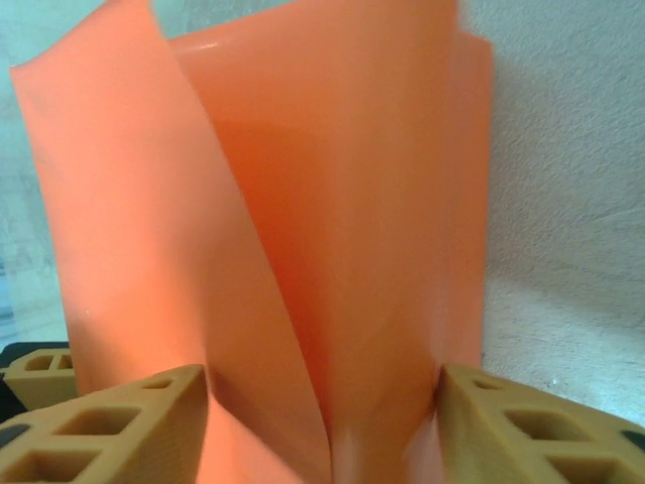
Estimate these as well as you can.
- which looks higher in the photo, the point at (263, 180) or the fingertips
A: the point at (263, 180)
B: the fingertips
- A
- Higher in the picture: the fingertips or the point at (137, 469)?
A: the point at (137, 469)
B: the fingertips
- B
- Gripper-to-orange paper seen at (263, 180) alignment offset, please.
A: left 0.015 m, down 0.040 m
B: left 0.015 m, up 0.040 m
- B
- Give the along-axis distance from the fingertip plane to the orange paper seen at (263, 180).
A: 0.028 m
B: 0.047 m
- A
